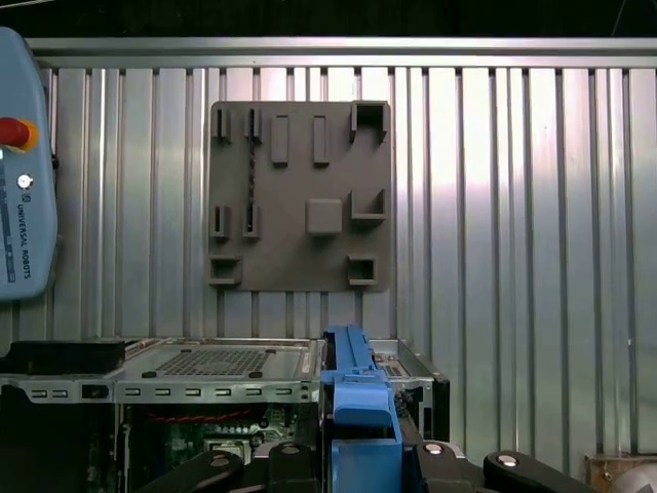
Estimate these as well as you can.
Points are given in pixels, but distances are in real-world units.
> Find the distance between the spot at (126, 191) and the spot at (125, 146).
approx. 5.3 centimeters
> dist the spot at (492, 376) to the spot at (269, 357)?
approx. 26.6 centimeters
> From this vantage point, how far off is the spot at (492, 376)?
approx. 46.5 centimeters
